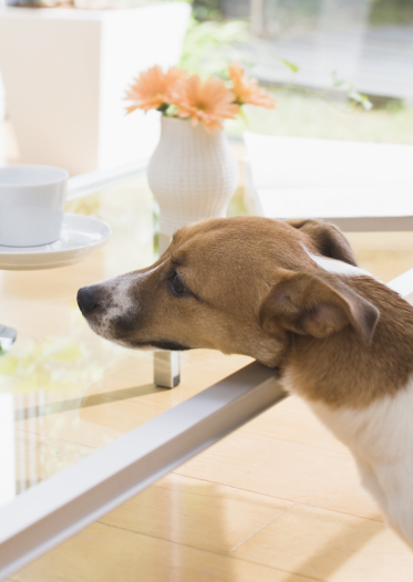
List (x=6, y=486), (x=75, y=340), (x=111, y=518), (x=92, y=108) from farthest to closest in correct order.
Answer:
(x=92, y=108)
(x=111, y=518)
(x=75, y=340)
(x=6, y=486)

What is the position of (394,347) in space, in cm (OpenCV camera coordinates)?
(16, 5, 90)

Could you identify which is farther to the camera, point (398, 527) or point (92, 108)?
point (92, 108)

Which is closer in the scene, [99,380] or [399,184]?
[99,380]

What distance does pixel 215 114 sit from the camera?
1.44 metres

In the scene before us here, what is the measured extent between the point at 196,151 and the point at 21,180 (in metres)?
0.24

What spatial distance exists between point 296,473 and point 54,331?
0.51 meters

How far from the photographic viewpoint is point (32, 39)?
3.08 metres

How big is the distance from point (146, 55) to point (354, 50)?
87 centimetres

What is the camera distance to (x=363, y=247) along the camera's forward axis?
1.32m

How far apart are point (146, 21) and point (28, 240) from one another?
201 centimetres

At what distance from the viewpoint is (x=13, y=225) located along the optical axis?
4.40 ft

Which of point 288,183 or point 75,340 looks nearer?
point 75,340

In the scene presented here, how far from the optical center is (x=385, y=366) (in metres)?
0.90

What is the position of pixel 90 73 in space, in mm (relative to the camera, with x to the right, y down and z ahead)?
(-333, -620, 3065)

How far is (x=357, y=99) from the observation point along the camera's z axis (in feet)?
5.82

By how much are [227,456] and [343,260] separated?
633 mm

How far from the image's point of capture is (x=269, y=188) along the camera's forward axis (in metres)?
1.55

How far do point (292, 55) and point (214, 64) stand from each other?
0.29 m

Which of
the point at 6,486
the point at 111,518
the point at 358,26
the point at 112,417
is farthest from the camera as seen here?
the point at 358,26

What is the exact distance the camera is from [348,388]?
894 millimetres

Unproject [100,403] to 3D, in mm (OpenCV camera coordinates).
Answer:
(-101, 107, 1004)

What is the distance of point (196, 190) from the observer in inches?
57.8
